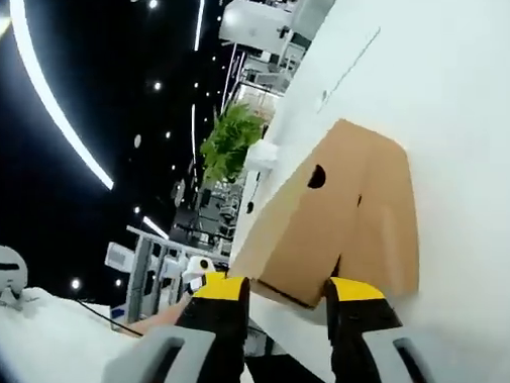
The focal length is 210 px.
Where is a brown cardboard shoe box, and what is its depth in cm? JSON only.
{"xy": [342, 212], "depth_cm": 13.7}
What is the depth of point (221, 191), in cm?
661.8
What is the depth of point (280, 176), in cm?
78.7
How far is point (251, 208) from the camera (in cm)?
120.0
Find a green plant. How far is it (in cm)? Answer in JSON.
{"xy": [237, 129], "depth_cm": 83.4}
